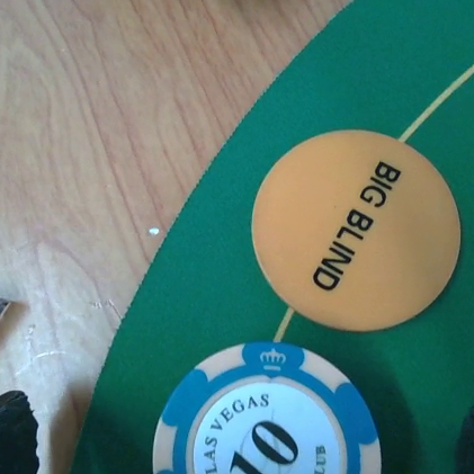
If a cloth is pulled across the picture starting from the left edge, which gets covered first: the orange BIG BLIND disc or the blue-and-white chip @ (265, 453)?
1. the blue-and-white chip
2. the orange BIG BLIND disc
1
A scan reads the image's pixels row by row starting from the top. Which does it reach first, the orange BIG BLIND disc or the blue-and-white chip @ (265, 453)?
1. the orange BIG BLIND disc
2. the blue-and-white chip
1
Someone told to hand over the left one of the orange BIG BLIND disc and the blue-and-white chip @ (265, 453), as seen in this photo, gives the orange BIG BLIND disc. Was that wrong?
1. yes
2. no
1
